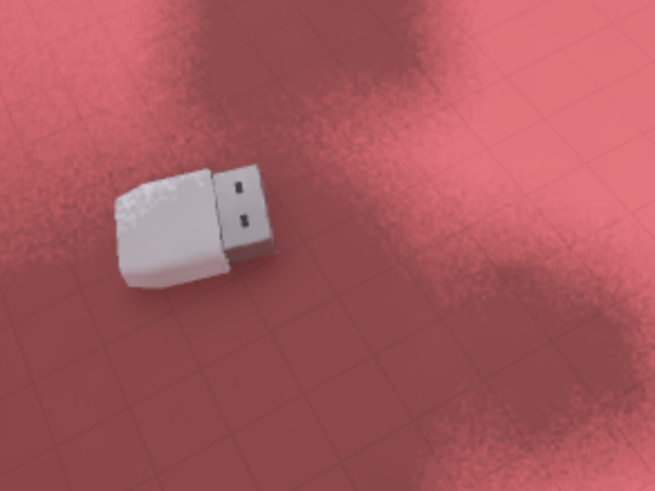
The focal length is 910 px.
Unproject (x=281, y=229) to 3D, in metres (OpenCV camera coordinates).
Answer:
(-0.009, -0.003, 0.189)

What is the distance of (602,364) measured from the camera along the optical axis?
164 mm

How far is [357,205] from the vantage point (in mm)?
190

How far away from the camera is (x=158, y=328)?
0.594 feet

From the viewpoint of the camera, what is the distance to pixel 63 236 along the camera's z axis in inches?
7.73

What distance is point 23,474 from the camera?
16.9 centimetres

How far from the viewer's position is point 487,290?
17.5cm

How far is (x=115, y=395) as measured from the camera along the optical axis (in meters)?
0.175

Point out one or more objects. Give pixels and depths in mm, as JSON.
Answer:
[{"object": "plug", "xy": [191, 227], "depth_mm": 181}]

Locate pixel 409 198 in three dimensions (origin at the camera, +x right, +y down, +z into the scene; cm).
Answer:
(1.7, -1.0, 18.9)

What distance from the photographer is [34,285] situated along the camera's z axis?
0.191 m
